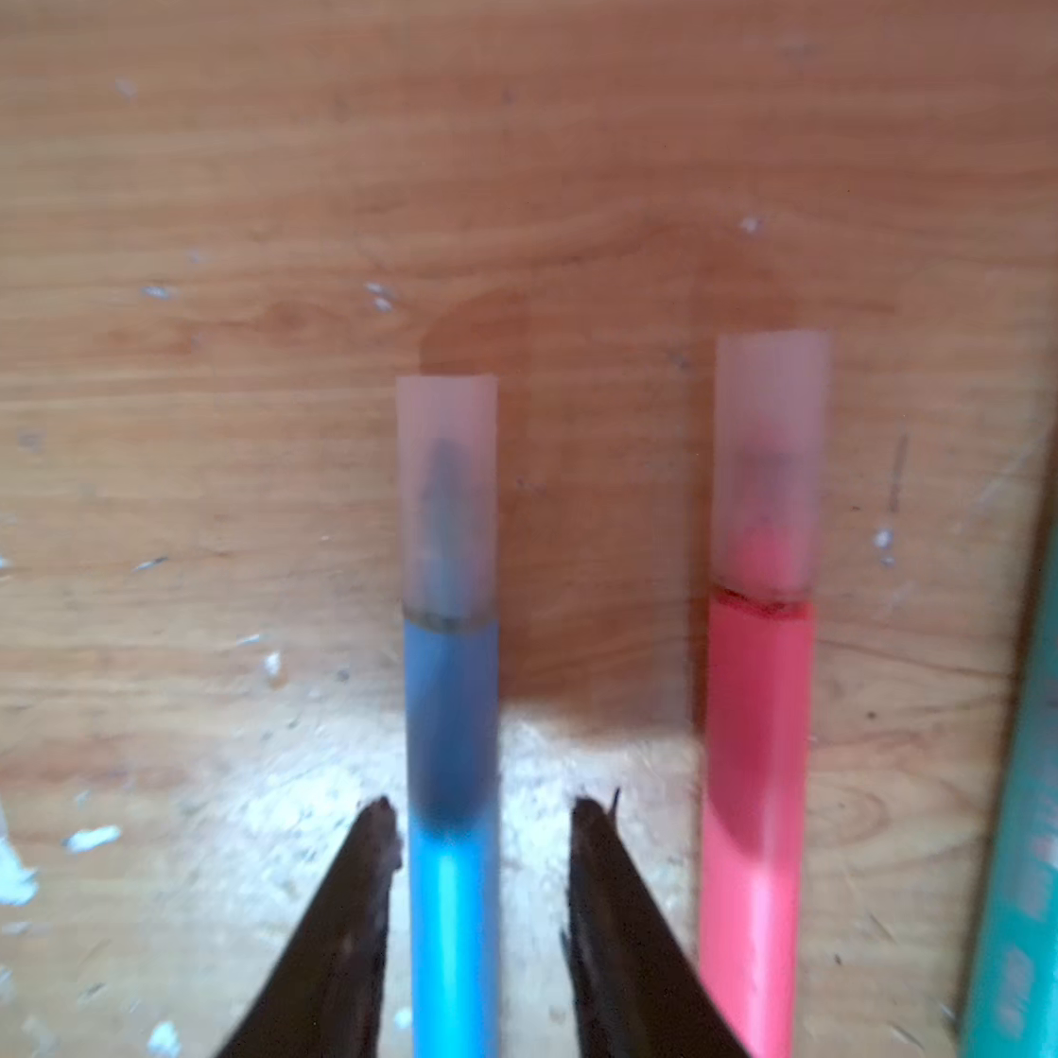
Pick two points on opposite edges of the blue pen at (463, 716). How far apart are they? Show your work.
Actual size ≈ 1.5 cm
Endpoints: (407, 717), (498, 716)
Size in the image = √((498 − 407)² + (717 − 716)²) = 91 px
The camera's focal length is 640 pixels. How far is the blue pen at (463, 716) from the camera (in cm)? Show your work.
Depth = focal length × actual size ÷ size in the image = 640 × 1.5 ÷ 91 = 10.5 cm
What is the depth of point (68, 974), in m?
0.128
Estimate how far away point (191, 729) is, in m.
0.117
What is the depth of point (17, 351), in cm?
10.8
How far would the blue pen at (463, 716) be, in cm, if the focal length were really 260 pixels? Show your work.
Depth = focal length × actual size ÷ size in the image = 260 × 1.5 ÷ 91 = 4.3 cm
